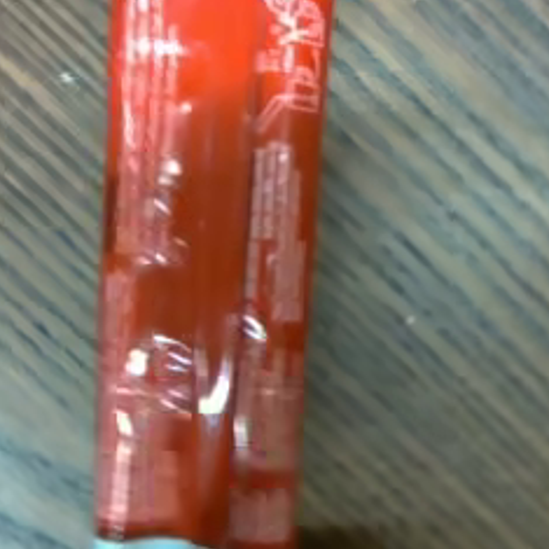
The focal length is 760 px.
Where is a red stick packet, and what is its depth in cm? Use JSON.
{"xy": [211, 281], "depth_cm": 10.5}
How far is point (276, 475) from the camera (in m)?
0.108
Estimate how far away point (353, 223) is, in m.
0.109
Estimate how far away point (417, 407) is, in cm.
11.3
